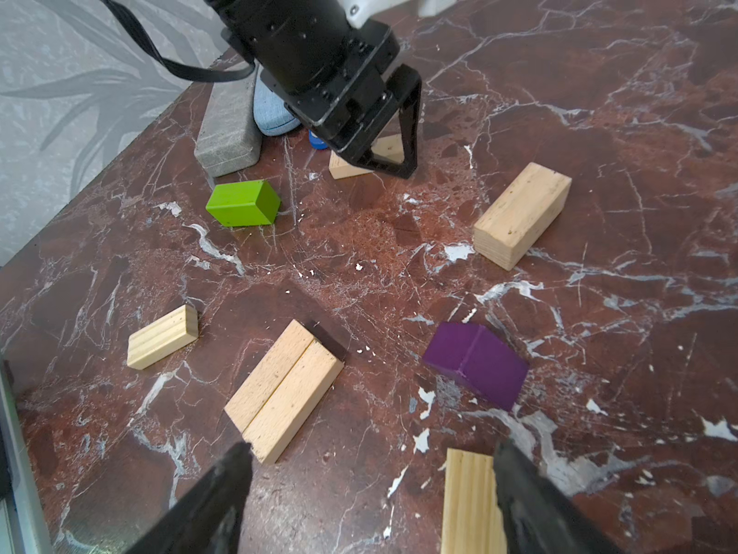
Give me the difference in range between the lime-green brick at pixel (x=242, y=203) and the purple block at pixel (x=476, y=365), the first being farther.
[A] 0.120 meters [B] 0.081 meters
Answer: [A]
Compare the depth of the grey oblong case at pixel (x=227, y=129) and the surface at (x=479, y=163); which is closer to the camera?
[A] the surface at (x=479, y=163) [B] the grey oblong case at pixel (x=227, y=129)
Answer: [A]
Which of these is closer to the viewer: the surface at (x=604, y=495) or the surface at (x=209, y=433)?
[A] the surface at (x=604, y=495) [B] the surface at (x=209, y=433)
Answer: [A]
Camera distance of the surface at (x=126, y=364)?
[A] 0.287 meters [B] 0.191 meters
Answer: [A]
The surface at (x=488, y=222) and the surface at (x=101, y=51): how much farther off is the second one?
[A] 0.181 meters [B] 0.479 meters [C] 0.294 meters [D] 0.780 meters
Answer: [C]
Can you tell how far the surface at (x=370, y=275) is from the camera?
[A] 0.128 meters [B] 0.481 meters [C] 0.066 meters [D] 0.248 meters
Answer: [D]
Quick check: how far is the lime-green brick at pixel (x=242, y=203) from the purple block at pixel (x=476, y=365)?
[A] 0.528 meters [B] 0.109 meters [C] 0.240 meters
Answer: [C]
